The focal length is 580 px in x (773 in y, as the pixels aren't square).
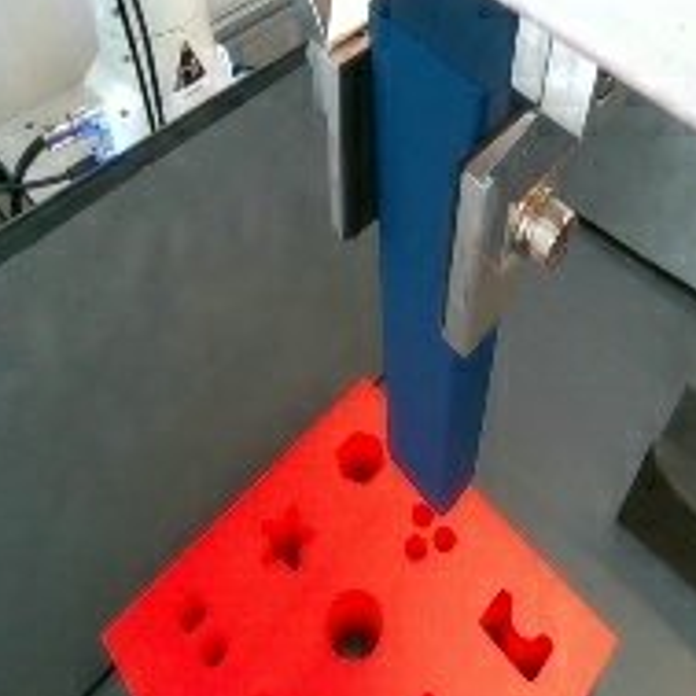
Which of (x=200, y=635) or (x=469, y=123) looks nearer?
(x=469, y=123)

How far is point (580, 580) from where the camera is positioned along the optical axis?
0.418 m

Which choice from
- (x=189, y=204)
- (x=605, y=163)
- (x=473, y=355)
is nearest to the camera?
(x=473, y=355)

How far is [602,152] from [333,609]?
0.470 m

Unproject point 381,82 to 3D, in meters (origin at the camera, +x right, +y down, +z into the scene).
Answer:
(0.008, -0.046, 0.133)

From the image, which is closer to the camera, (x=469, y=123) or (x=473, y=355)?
(x=469, y=123)

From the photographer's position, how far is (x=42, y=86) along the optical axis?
0.859 meters

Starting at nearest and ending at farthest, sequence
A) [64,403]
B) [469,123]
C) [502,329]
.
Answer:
[469,123]
[64,403]
[502,329]

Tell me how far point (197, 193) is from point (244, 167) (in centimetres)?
4.3

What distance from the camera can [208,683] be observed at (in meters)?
0.346

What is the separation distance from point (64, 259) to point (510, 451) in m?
0.355

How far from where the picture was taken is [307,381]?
19.01 inches

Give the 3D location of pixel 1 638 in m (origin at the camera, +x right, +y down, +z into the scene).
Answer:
(-0.218, 0.138, 0.368)

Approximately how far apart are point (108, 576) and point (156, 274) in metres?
0.163

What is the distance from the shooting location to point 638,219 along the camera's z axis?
58.9 centimetres

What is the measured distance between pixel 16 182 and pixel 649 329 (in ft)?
2.250

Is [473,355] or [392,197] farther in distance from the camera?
[473,355]

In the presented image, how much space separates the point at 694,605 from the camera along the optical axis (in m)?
0.403

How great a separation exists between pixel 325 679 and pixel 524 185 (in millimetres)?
293

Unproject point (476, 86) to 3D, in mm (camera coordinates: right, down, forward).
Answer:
(25, -38, 113)

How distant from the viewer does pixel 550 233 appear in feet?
0.361

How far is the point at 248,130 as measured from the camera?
46.7 centimetres

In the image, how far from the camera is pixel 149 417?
1.374ft
